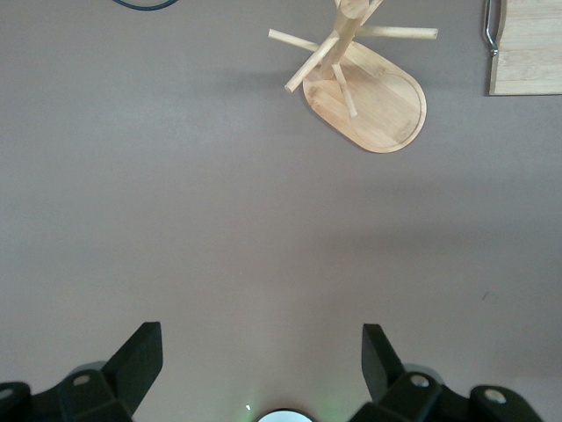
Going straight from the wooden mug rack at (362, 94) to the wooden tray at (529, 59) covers 26.5 cm.
